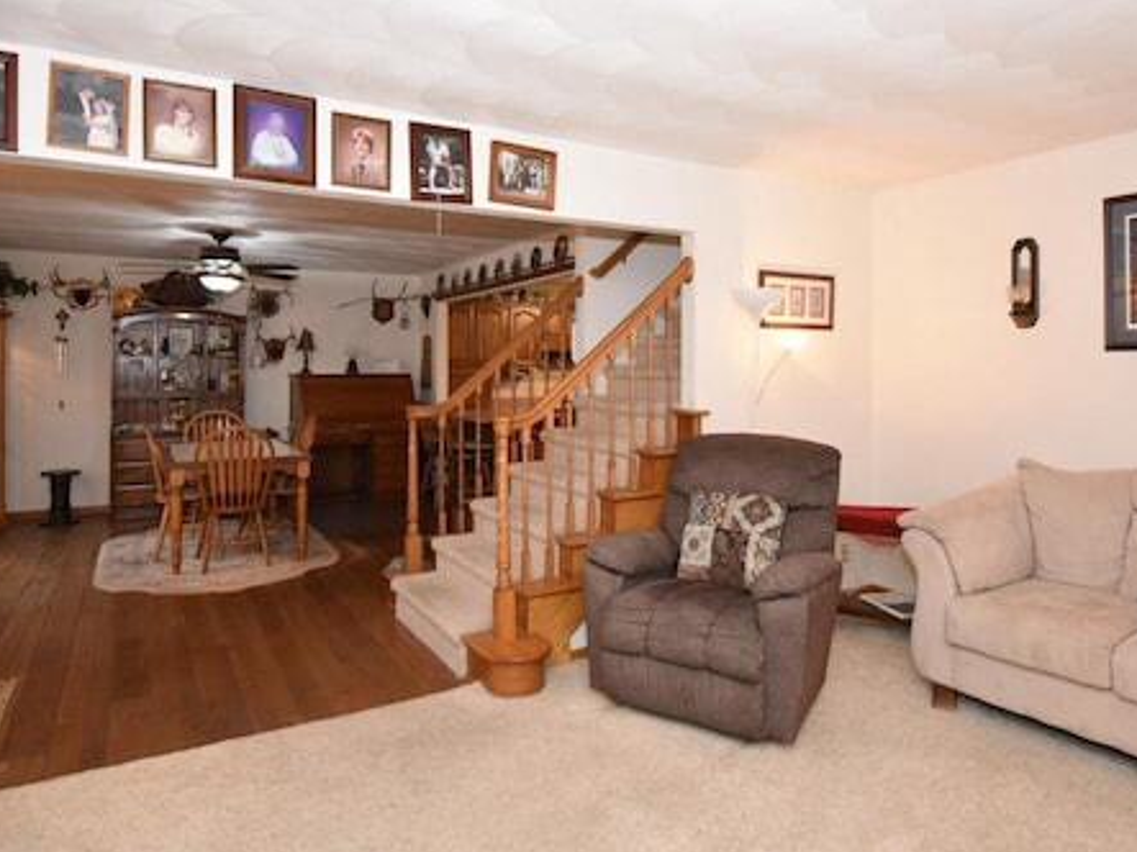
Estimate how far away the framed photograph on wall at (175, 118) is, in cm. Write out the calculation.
Edge pixels: (180, 83), (180, 165)
Actual size ≈ 31.0 cm
Size in the image = 165 - 83 = 82 px
Focal length ≈ 800 px
Distance from the camera = focal length · actual size / size in the image = 800 · 31.0 / 82 = 302.4 cm
